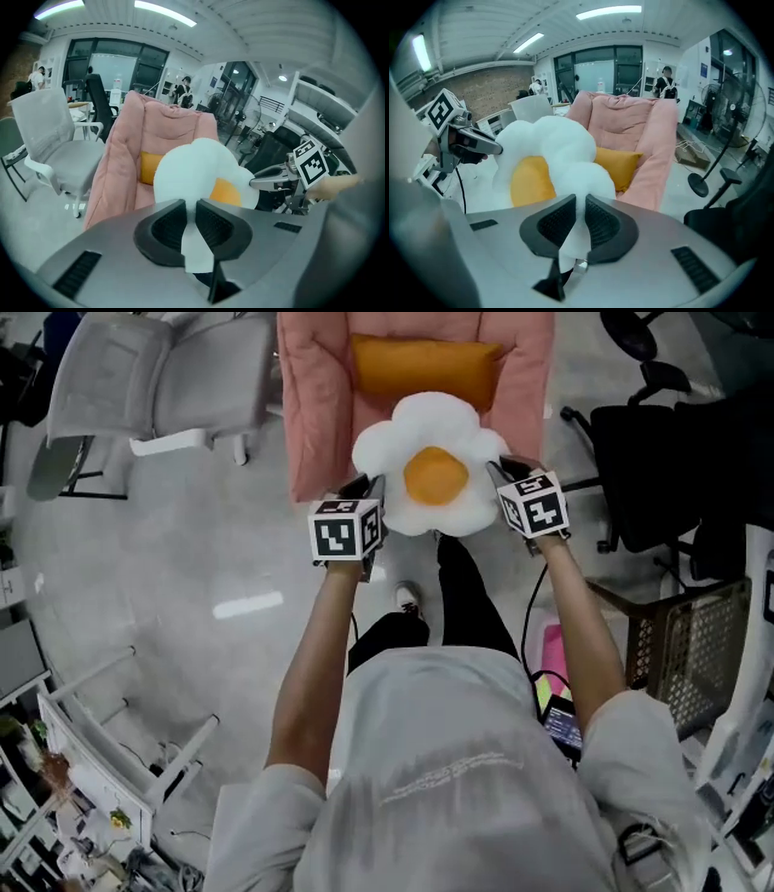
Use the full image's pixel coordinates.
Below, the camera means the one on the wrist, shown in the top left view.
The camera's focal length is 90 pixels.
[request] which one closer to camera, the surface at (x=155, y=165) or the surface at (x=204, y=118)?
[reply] the surface at (x=155, y=165)
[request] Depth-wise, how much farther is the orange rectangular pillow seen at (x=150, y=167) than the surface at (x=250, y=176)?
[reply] 23 cm
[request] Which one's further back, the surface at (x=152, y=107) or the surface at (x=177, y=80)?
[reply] the surface at (x=177, y=80)
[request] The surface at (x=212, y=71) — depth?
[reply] 290 cm
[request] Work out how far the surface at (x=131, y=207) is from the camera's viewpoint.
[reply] 28 cm
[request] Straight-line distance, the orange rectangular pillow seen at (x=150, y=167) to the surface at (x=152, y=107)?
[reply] 36 cm
